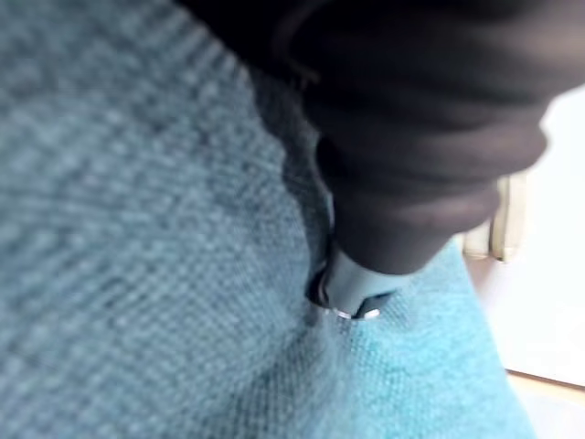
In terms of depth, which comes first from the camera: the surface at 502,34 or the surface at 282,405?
The surface at 502,34.
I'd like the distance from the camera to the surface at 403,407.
10.1 centimetres.
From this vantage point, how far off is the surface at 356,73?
4.9 centimetres.
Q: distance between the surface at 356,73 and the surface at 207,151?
3.4 centimetres.
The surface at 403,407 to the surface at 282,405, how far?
5.2 centimetres.
